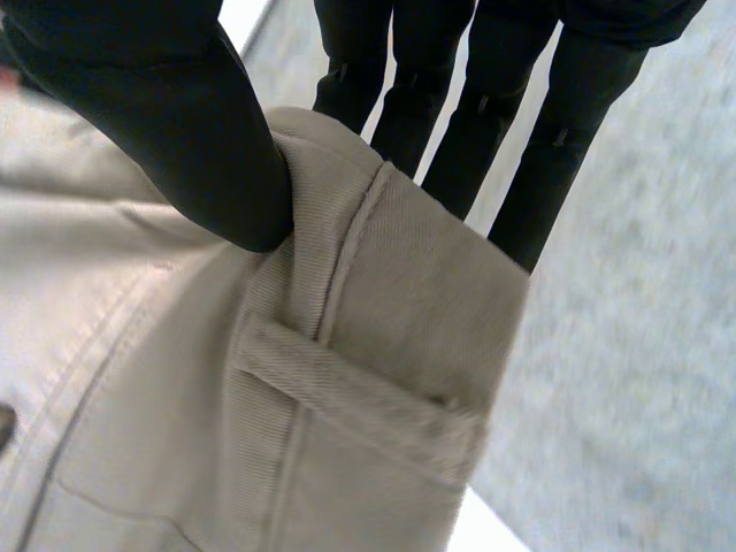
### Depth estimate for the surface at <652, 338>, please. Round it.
0.53 meters

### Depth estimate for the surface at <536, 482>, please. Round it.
0.58 meters

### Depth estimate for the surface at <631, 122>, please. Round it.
0.55 meters

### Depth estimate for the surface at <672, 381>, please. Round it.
0.51 meters

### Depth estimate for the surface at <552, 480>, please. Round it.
0.57 meters

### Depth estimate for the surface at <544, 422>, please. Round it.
0.58 meters

